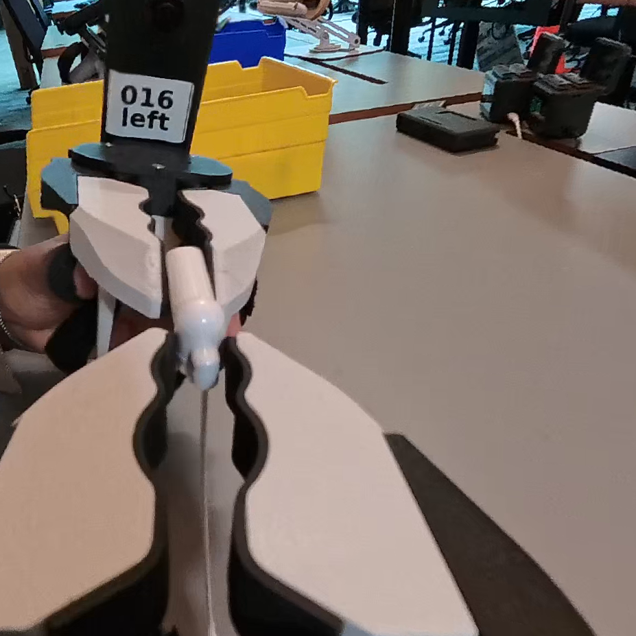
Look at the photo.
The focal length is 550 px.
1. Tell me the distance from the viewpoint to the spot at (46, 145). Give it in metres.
0.444 m.
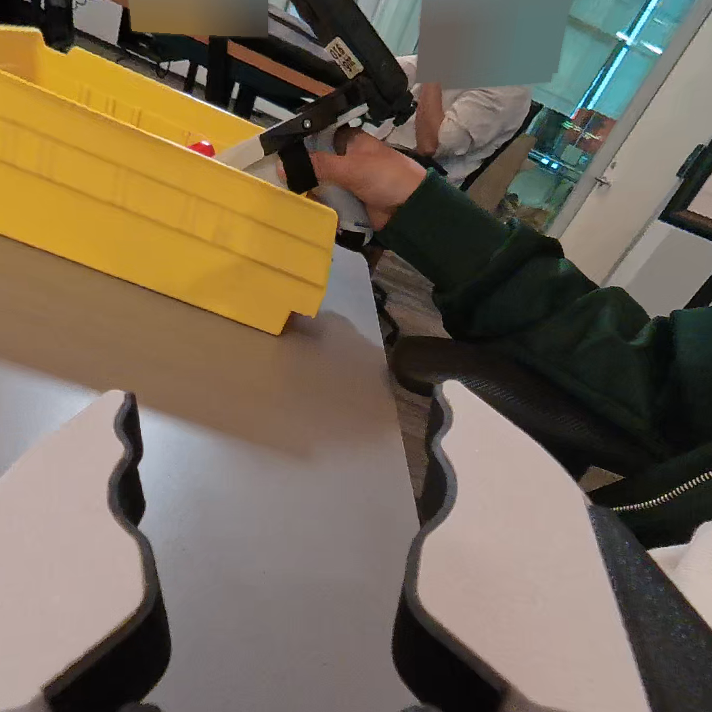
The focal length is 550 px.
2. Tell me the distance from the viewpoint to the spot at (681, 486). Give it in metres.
0.359 m.
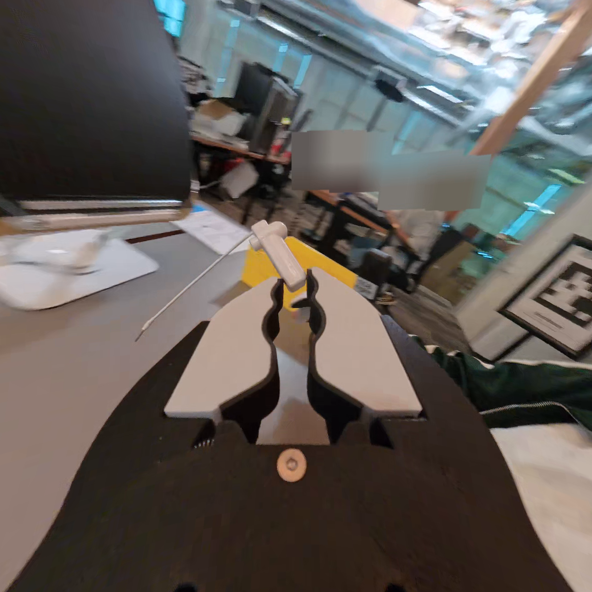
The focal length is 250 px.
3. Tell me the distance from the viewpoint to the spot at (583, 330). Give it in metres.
0.744 m.
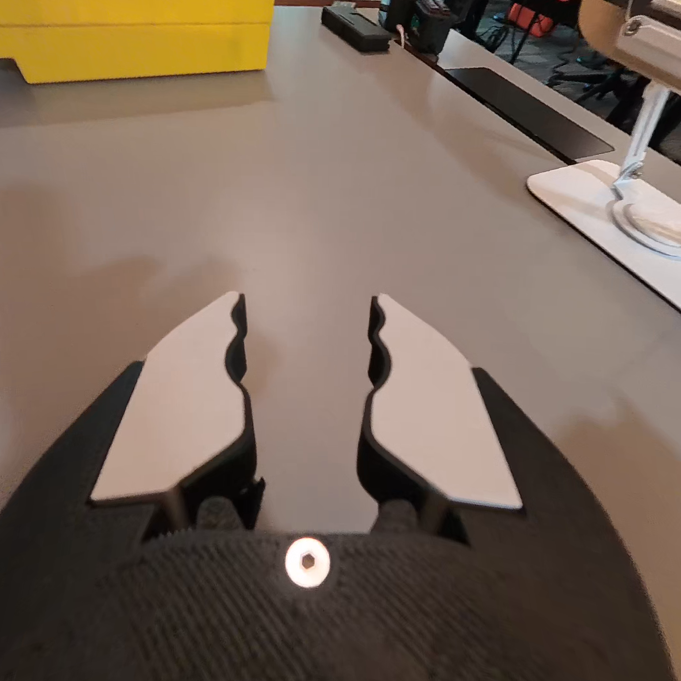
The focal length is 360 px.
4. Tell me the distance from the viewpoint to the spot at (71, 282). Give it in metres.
0.216 m.
